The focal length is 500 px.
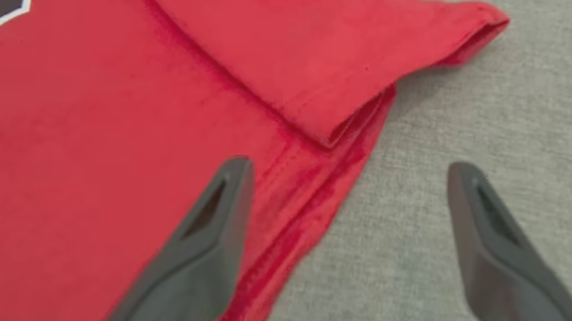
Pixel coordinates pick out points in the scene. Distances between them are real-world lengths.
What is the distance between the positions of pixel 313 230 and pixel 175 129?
0.186 feet

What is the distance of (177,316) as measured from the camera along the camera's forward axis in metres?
0.074

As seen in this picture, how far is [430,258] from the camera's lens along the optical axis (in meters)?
0.134

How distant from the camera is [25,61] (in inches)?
7.16

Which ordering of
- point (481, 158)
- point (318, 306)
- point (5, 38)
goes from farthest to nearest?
point (5, 38) > point (481, 158) > point (318, 306)

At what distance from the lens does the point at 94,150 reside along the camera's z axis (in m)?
0.160

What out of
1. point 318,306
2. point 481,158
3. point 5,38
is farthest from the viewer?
point 5,38

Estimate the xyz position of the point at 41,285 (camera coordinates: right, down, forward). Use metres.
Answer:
(-0.062, 0.032, 0.137)

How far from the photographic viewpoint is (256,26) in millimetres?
183

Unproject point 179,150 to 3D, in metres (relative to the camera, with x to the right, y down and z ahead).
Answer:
(-0.032, -0.003, 0.158)

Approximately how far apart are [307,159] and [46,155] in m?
0.079

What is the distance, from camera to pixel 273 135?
0.156 metres

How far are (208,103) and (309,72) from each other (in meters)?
0.035

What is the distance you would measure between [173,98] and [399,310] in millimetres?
99

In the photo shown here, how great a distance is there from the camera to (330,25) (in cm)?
17.5

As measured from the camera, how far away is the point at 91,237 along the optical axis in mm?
143

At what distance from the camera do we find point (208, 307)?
8.4 cm

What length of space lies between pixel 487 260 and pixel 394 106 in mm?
90

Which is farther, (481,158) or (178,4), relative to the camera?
(178,4)

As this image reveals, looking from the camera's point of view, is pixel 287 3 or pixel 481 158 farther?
pixel 287 3

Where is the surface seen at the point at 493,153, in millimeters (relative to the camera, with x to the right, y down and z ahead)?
(66, -2, 151)

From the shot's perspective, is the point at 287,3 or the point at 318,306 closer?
the point at 318,306

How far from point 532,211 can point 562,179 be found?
0.017 metres
